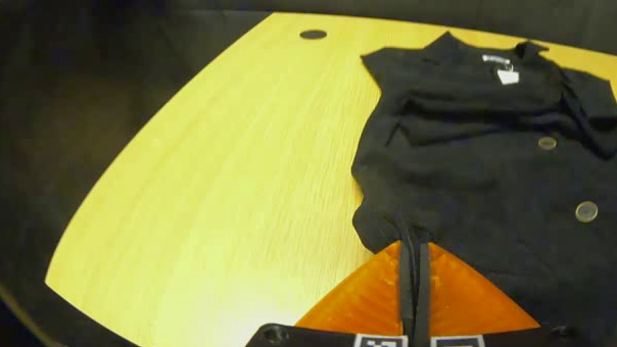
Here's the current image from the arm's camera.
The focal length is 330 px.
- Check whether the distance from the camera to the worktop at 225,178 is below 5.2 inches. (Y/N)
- N
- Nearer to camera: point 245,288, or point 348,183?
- Closer: point 245,288
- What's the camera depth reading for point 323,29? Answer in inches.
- Around 22.8 inches.
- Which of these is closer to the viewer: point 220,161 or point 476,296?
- Point 476,296 is closer to the camera.
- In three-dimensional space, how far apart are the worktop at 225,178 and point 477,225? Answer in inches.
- It comes to 8.9 inches.
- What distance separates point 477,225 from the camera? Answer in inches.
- It's roughly 9.2 inches from the lens.
